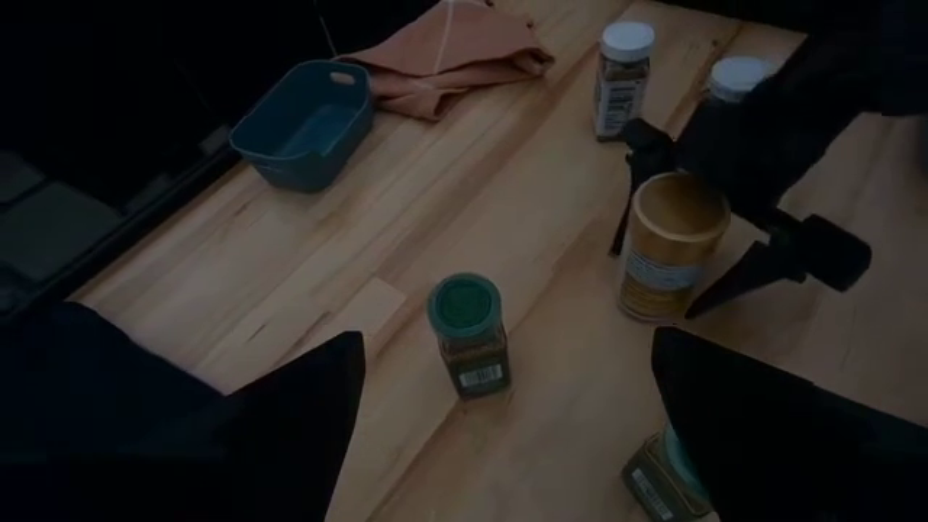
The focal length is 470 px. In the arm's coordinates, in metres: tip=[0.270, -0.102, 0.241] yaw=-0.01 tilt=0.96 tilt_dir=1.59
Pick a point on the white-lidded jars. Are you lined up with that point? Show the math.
White-lidded jars: at (740, 80)
Where the gripper would land if lowered straight down: (504, 508)
Error right in the picture ~ 0.195 m
Error up in the picture ~ 0.275 m
Picture right, in the arm's axes = (cos(yaw), sin(yaw)) = (cos(-0.01), sin(-0.01)) = (1.000, -0.010)
Picture up, in the arm's axes = (-sin(yaw), cos(yaw)) = (0.010, 1.000)
Move = error right * picture right + error up * picture up = 0.195 * (1.000, -0.010) + 0.275 * (0.010, 1.000) = (0.198, 0.273) m
Goal = tip + move = (0.270, -0.102) + (0.198, 0.273) = (0.468, 0.171) m
Length of the move = sqrt(0.198**2 + 0.273**2) = 0.337 m
Lined up (within 0.02 m)? 0.337 >= 0.02, so no
